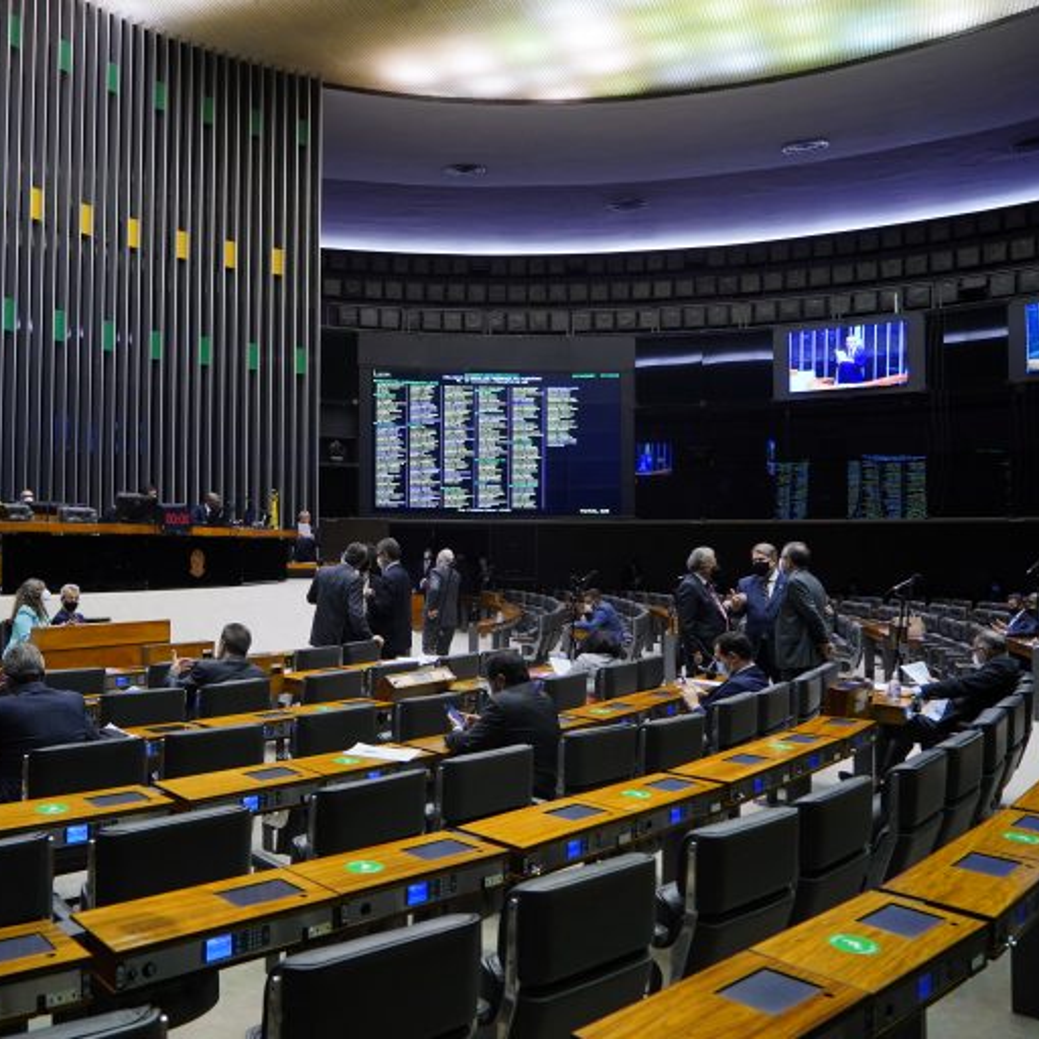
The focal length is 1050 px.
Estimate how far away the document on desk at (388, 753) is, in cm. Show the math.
Edges: (346, 750), (423, 755)
Physical size ≈ 29.8 cm
Apparent size = √((423 − 346)² + (755 − 750)²) = 77 px
Distance from the camera = focal length × physical size / apparent size = 1050 × 29.8 / 77 = 406.4 cm
